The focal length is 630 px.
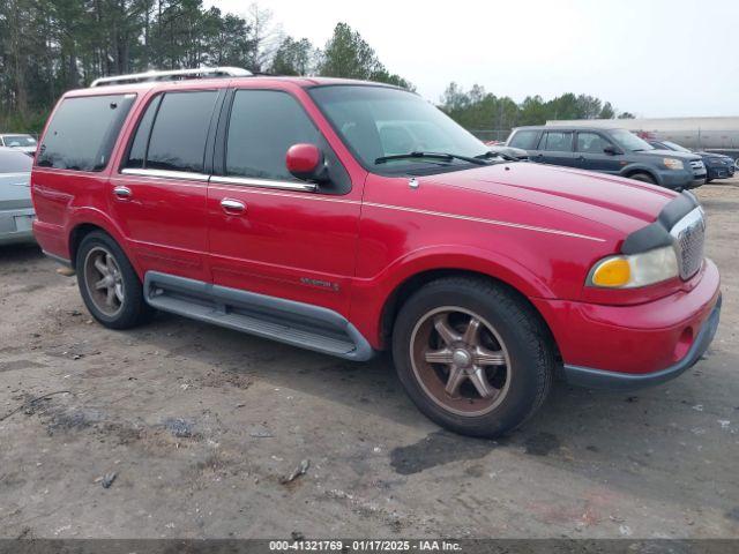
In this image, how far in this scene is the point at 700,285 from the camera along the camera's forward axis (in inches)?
132

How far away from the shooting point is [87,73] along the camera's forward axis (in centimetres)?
5178

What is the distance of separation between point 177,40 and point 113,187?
50.5 m

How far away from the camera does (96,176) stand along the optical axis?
4945 mm

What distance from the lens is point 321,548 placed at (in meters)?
2.57

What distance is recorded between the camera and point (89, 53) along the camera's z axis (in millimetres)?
45094

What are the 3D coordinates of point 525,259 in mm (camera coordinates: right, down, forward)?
(752, -86, 3006)

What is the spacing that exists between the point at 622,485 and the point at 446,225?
4.96 ft

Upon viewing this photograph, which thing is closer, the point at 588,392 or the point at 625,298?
the point at 625,298

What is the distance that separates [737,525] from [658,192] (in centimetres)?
185

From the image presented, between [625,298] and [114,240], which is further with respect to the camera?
[114,240]

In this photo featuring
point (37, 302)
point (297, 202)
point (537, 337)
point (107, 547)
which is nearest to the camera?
point (107, 547)

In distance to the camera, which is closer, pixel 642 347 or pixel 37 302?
pixel 642 347

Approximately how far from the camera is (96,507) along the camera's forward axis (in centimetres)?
286

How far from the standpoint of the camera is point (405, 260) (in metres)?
3.33

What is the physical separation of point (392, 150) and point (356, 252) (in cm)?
74

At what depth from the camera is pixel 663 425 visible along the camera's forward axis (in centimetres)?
352

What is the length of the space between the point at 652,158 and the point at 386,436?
37.7 ft

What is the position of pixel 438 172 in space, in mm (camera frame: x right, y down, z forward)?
(406, -617, 3695)

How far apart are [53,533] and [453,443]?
76.1 inches

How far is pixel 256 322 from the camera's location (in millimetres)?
4164

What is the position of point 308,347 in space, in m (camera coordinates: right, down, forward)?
(-0.37, 0.43, 3.81)

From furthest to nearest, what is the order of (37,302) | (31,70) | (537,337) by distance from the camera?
1. (31,70)
2. (37,302)
3. (537,337)
